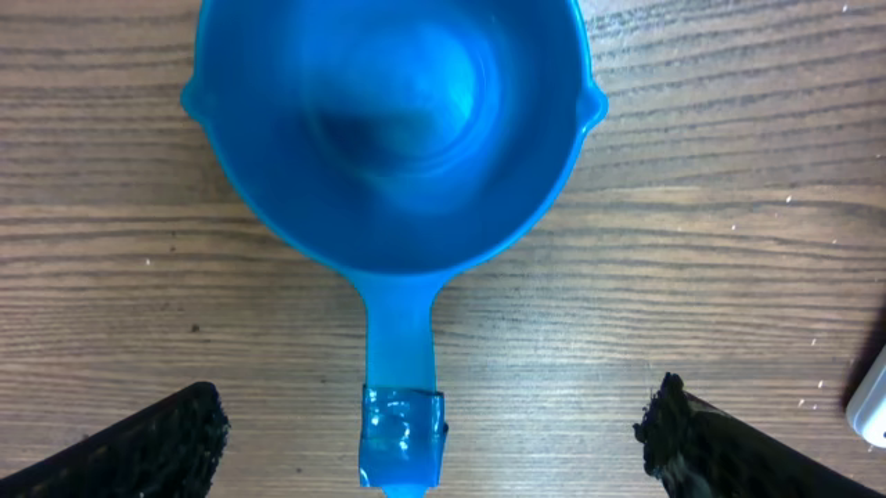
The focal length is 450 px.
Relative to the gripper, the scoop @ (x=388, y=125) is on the left.
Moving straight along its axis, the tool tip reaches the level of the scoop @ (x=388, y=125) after 79 millimetres.
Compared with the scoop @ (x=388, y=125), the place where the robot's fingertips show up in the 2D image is lower.
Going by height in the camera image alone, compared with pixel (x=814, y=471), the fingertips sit higher.
